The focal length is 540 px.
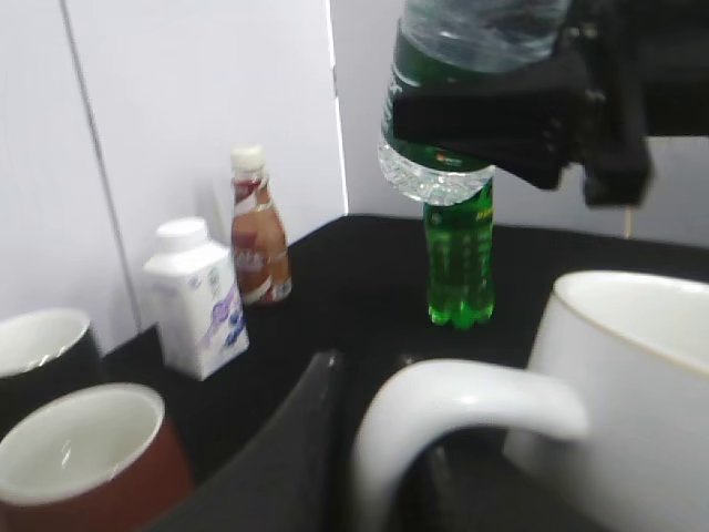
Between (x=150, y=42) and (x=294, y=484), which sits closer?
(x=294, y=484)

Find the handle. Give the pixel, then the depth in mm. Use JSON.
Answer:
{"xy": [465, 405], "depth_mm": 77}

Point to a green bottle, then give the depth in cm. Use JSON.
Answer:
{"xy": [459, 259], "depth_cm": 47.8}

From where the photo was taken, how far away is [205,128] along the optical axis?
1.936ft

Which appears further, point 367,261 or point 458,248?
point 367,261

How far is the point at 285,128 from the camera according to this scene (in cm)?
71.4

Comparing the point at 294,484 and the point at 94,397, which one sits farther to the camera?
the point at 94,397

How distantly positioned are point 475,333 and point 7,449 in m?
0.35

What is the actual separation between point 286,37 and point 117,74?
0.27 meters

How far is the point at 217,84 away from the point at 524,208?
0.42 m

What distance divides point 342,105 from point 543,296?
17.45 inches

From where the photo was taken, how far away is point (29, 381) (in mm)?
324

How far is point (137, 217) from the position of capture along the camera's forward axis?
1.714ft

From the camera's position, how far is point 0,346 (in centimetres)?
37.2

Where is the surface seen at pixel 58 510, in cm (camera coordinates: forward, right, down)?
(22.5, -12.1, 10.8)

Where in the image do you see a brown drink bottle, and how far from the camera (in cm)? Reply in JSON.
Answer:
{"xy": [256, 244], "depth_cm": 54.5}

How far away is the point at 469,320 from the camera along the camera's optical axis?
0.49 meters

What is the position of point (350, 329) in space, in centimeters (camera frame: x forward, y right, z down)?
(50.6, -0.4, 7.6)

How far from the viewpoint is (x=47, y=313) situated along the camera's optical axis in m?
0.39

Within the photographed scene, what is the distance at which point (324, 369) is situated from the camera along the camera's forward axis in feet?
0.35
